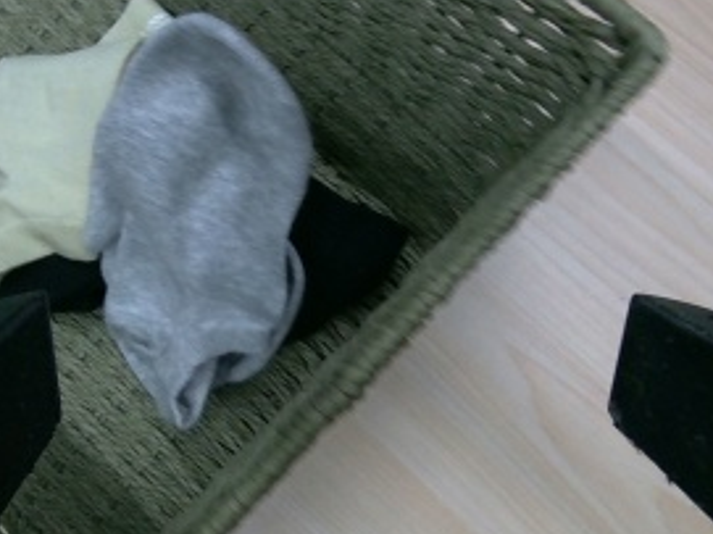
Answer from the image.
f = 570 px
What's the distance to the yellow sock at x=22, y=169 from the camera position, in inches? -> The yellow sock at x=22, y=169 sits about 8.5 inches away.
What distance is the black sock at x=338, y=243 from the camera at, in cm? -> It's roughly 22.4 centimeters from the lens.
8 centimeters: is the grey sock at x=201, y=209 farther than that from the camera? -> Yes.
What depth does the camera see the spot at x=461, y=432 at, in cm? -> I'd estimate 25.7 centimeters.
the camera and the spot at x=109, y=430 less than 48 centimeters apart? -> Yes.
